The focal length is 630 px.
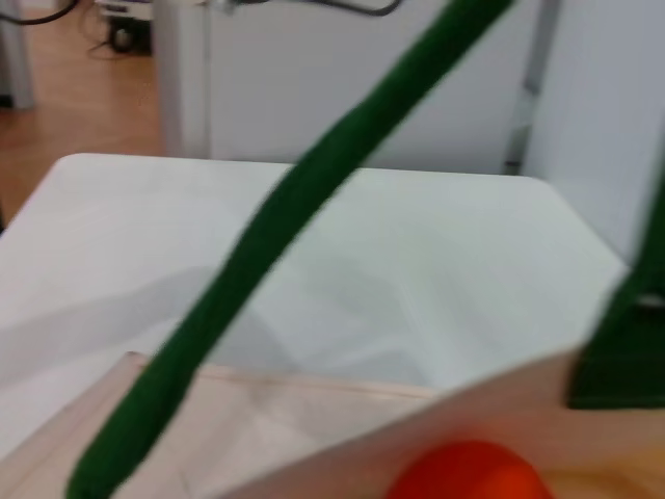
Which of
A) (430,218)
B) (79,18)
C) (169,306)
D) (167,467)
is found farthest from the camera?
(79,18)

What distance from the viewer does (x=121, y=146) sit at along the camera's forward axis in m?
2.591

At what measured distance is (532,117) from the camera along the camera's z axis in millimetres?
814

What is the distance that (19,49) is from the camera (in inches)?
110.15

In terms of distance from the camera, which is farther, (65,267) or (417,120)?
(417,120)

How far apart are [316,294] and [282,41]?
0.347 meters

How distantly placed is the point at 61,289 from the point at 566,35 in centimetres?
59.1

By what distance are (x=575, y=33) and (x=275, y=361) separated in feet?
1.671

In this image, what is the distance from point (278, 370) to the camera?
438 millimetres

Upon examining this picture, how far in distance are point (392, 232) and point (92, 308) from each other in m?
0.292

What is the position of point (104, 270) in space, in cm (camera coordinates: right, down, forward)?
(-19.6, 1.7, 53.0)

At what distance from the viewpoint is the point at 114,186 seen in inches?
26.39

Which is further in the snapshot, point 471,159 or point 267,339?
point 471,159

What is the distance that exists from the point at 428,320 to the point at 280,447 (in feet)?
0.595

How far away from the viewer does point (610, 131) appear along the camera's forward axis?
2.127ft

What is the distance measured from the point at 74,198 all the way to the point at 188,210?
0.377 feet

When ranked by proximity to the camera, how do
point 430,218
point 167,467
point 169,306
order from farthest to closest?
point 430,218 → point 169,306 → point 167,467

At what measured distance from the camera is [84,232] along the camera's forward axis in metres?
0.583

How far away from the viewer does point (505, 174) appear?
2.790 feet

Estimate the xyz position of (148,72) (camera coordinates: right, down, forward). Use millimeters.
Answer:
(-1051, -984, 3494)

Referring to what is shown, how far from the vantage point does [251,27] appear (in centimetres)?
71.8

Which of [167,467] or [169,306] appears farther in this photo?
[169,306]

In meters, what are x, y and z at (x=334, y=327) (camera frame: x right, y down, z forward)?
(-0.004, 0.060, 0.488)
